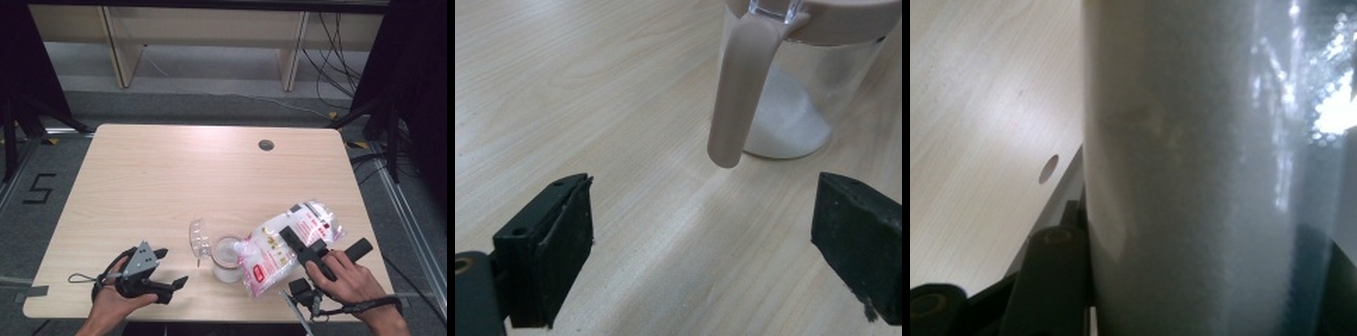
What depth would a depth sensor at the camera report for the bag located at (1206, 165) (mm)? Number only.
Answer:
57
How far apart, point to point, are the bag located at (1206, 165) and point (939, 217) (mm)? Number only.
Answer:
331
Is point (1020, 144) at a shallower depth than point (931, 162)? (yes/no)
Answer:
No
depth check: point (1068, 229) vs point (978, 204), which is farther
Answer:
point (978, 204)
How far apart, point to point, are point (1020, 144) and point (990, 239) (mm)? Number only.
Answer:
142
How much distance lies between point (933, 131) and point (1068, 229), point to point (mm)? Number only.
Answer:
221
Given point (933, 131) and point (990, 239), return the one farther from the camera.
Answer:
point (990, 239)
